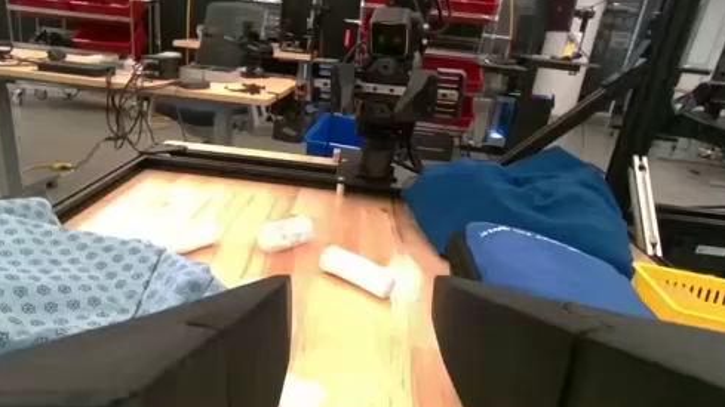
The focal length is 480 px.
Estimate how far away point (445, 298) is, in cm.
10.4
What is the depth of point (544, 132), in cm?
70.9
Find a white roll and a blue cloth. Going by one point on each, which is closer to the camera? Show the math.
White roll: at (343, 264), depth ≈ 48.4 cm
Blue cloth: at (544, 196), depth ≈ 58.0 cm
Compare the depths: 48.4 < 58.0
Closer: white roll
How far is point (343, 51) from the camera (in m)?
3.917
